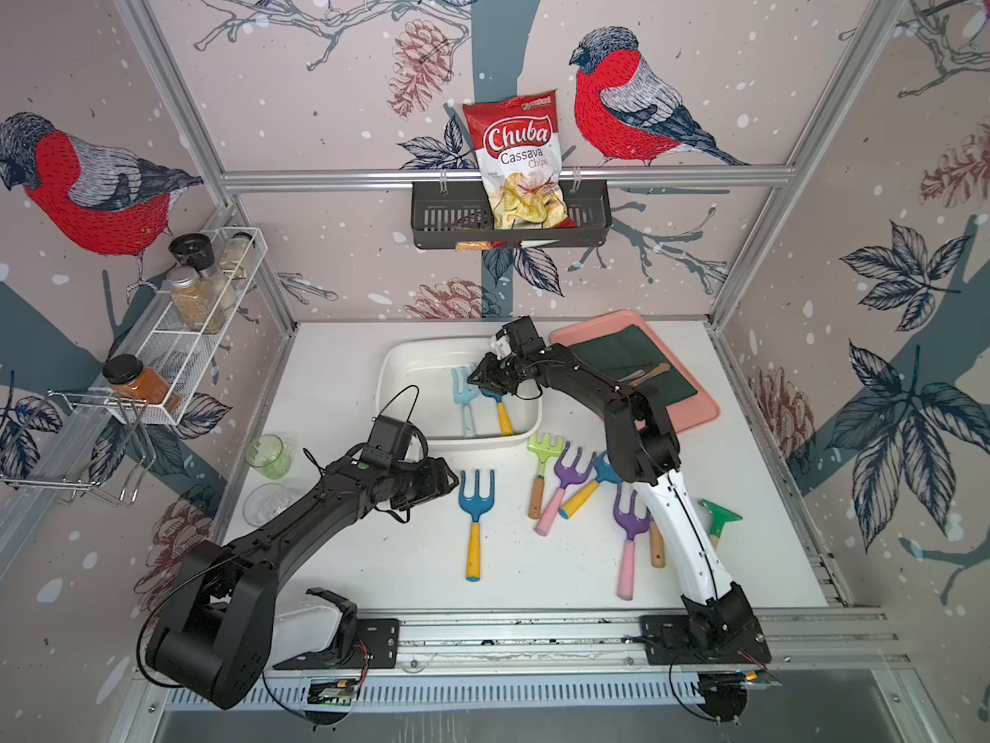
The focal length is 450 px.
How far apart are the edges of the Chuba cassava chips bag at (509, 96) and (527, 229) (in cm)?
24.1
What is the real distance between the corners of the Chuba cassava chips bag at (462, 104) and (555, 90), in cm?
18.1
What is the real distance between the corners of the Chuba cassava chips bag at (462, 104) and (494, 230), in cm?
23.3
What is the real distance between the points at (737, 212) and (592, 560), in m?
0.856
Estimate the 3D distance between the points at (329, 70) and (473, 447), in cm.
78.3
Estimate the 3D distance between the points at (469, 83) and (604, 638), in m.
1.019
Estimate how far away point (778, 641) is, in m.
0.759
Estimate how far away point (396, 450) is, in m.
0.707
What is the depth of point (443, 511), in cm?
89.9
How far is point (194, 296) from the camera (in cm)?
72.4
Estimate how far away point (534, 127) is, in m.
0.836
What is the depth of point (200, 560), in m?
0.433
